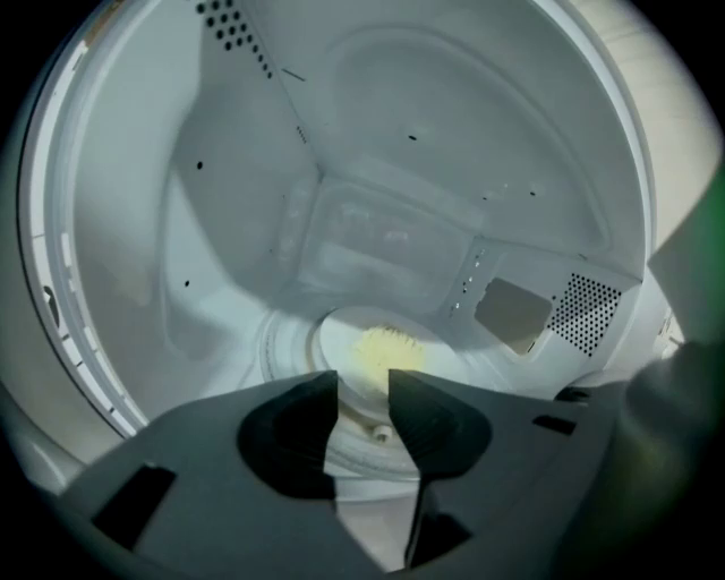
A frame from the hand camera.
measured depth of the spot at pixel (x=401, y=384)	74 millimetres
